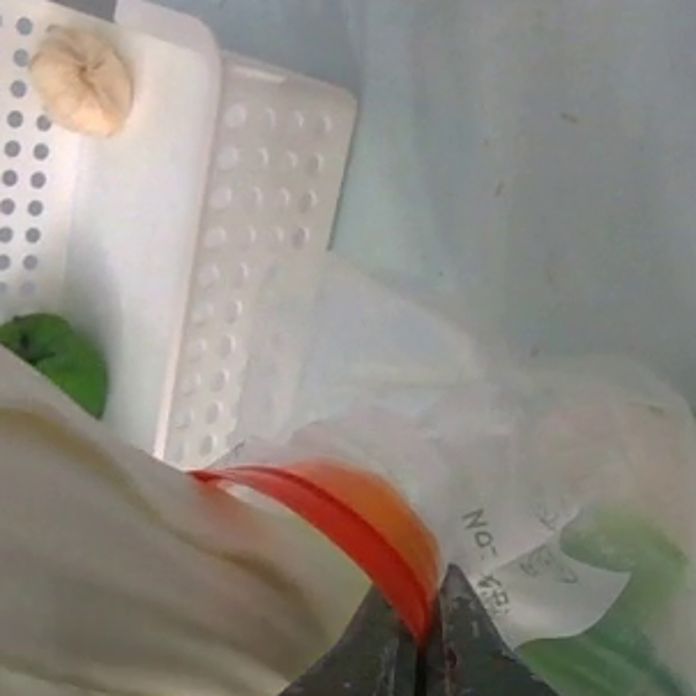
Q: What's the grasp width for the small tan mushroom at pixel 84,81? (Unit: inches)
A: It measures about 1.7 inches.
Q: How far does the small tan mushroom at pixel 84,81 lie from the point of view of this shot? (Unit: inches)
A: It's roughly 18.3 inches from the lens.
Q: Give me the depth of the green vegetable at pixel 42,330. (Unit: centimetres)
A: It's about 52.2 centimetres away.
